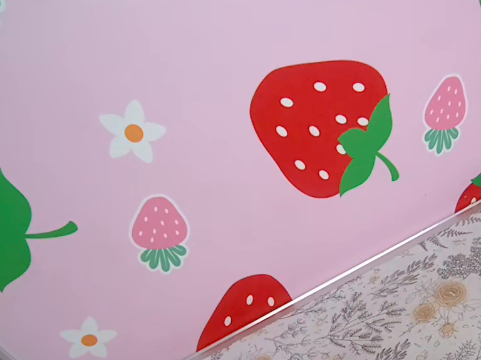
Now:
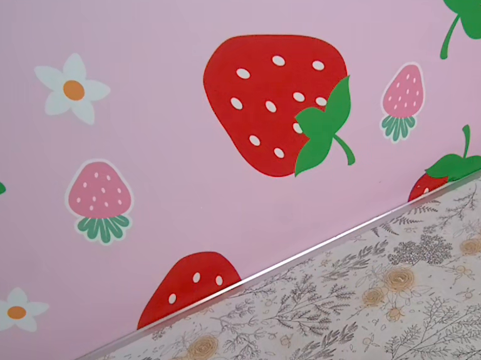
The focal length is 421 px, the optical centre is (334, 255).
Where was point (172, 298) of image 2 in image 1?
[227, 320]
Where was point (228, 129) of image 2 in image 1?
[275, 156]
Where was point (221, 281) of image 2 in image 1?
[273, 302]
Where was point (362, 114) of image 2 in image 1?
[404, 130]
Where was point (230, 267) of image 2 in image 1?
[281, 288]
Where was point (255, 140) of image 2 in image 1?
[300, 165]
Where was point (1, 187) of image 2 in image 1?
[74, 227]
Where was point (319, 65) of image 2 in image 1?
[359, 87]
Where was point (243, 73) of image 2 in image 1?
[287, 102]
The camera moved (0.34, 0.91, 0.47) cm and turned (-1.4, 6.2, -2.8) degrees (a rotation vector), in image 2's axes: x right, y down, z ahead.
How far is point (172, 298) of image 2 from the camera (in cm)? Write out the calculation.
In image 1: (227, 320)
Lens distortion: small
With the camera's turn undone = (227, 320) rotated by (1.4, -6.2, 2.8) degrees = (174, 305)
Parallax in y = 305 - 298 = 7 px, too small to triangulate
Depth ≈ 59.6 cm
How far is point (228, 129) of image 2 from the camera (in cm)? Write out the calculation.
In image 1: (275, 156)
Lens distortion: small, but non-square pixels can throw off triangulation
Depth ≈ 51.2 cm
